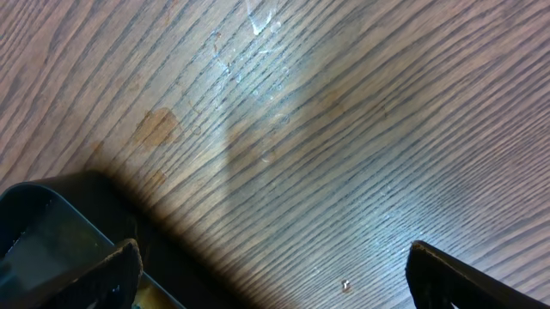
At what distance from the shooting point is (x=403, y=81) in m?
0.16

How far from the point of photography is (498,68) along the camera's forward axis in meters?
0.15

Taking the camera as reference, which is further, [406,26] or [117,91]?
[117,91]

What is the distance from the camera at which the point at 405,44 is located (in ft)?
0.50

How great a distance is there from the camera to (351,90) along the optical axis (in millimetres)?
162

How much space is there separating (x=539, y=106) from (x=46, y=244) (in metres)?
0.34

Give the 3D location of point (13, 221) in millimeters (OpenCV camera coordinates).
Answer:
(-171, 45, 182)

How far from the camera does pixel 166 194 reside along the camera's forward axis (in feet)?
0.63

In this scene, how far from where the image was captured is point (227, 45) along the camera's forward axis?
0.16m

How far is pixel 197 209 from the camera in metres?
0.19

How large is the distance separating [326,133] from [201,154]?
81 mm

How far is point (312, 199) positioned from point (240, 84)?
3.38 inches

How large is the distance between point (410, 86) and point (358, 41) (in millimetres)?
39

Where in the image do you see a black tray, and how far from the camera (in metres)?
(33, 224), 0.206 metres

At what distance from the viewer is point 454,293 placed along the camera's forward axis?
2.78 inches

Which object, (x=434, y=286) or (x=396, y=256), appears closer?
(x=434, y=286)

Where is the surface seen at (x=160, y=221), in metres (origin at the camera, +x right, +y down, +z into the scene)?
(-0.080, 0.048, 0.197)

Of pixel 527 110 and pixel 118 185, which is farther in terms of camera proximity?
pixel 118 185
